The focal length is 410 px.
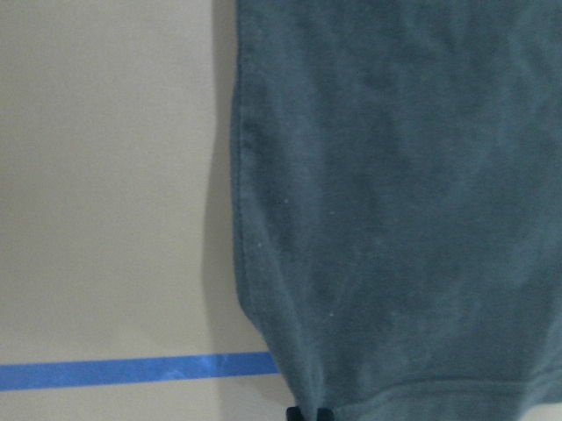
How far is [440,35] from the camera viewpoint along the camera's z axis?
167 millimetres

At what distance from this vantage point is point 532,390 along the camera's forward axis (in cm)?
20.6

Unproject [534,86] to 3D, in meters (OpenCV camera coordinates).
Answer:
(0.114, -0.057, 0.183)

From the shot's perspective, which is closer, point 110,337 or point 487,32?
point 110,337

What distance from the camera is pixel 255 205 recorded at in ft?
0.508

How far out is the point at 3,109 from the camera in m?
0.130

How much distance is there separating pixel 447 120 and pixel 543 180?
0.060 meters

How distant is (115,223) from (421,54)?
136 millimetres

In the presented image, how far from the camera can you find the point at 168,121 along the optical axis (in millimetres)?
144

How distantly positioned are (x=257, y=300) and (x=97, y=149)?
0.079 metres

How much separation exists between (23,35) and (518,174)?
0.203 m

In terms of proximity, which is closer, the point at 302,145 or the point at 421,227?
the point at 302,145

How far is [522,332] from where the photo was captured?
7.86 inches

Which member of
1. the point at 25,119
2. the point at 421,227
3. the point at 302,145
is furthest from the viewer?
the point at 421,227

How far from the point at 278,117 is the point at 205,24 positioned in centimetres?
4.1

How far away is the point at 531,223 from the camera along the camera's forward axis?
0.193 meters

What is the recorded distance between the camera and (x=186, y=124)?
146 millimetres

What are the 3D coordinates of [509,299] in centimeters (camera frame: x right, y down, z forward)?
(11.0, 4.2, 19.7)

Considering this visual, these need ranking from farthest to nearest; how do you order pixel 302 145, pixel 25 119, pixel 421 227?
pixel 421 227 → pixel 302 145 → pixel 25 119

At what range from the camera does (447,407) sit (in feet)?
0.643

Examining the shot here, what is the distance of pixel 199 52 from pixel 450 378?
7.09 inches

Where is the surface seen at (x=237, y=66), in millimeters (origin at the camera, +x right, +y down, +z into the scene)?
(-16, -53, 147)

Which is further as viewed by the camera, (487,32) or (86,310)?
(487,32)
